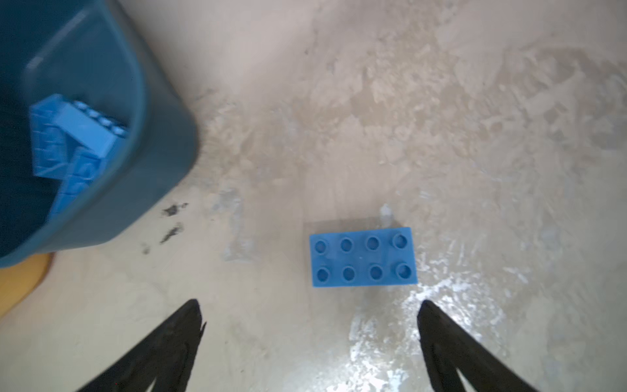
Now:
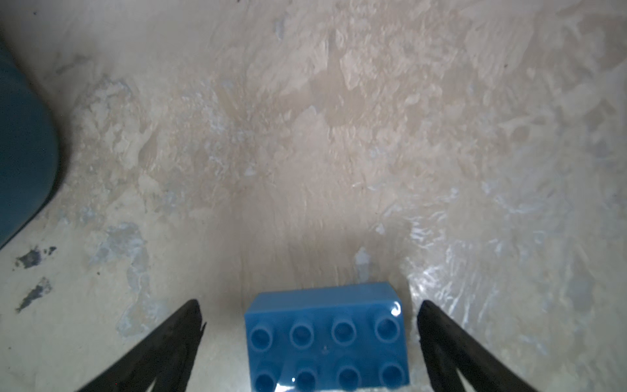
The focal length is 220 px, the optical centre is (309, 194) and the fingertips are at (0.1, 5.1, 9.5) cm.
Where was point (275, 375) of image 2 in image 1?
[329, 270]
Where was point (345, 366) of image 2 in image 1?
[374, 265]
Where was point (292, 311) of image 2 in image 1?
[339, 233]
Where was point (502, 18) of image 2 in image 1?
[479, 54]
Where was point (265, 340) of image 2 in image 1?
[323, 248]
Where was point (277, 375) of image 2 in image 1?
[330, 271]
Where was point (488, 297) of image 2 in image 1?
[478, 239]
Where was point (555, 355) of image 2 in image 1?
[533, 283]
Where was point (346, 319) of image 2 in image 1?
[374, 235]
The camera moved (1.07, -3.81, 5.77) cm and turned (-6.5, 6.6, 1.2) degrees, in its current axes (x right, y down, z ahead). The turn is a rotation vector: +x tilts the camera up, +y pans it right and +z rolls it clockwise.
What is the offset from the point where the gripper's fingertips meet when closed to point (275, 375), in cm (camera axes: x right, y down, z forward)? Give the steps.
Same point in image 1: (329, 270)
Lens distortion: small
With the camera's turn undone = (329, 270) rotated by (6.5, -6.6, -1.2) degrees = (305, 243)
Parallax in y = 243 - 375 = -132 px
Pixels from centre = 243 - 194 = 49 px
Depth = (focal length * move down - pixels from centre * move ahead) / parallax = (220 * (-3.81) - 49 * 5.77) / (-132) = (-838.2 - 282.73) / (-132) = -1120.93 / (-132) = 8.5 cm
Right of the camera ~ -1.3 cm
Down from the camera ~ 6.5 cm
From the fingertips = (right, down, depth) - fingertips = (-1.3, 6.5, 8.5) - (0.1, 5.1, 9.5) = (-1.4, 1.4, -1.0) cm
Between the fingers? yes
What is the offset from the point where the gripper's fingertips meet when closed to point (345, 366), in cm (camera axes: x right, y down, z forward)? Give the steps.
Same point in image 1: (374, 265)
Lens distortion: small
With the camera's turn undone = (374, 265) rotated by (6.5, -6.6, -1.2) degrees = (347, 236)
Parallax in y = 236 - 366 = -130 px
Pixels from centre = 236 - 194 = 42 px
Depth = (focal length * move down - pixels from centre * move ahead) / parallax = (220 * (-3.81) - 42 * 5.77) / (-130) = (-838.2 - 242.34) / (-130) = -1080.54 / (-130) = 8.3 cm
Right of the camera ~ 1.4 cm
Down from the camera ~ 6.1 cm
From the fingertips = (right, down, depth) - fingertips = (1.4, 6.1, 8.3) - (0.1, 5.1, 9.5) = (1.3, 1.0, -1.2) cm
Between the fingers? yes
